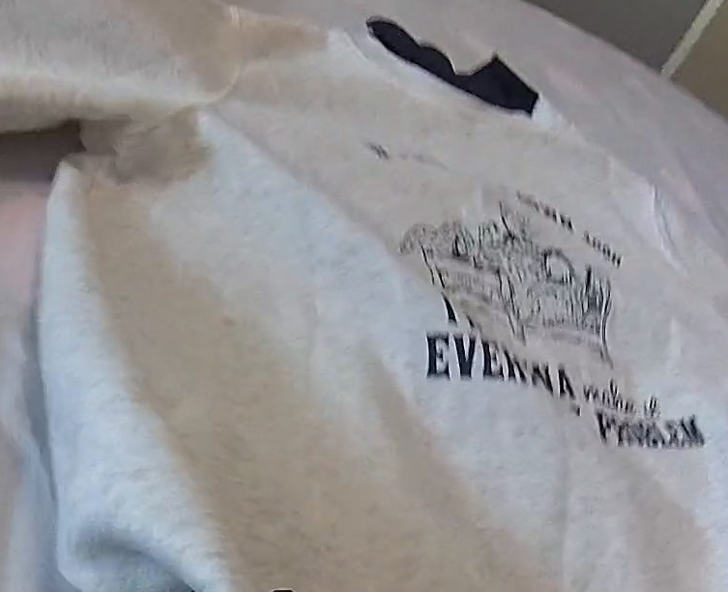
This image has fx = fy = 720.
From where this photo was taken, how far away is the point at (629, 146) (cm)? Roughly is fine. 79
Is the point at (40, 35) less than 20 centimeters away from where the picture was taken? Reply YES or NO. NO
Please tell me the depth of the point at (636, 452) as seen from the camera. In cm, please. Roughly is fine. 37
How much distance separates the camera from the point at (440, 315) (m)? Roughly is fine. 0.36
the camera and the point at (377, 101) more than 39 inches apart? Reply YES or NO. NO
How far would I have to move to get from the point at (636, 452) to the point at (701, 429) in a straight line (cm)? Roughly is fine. 7
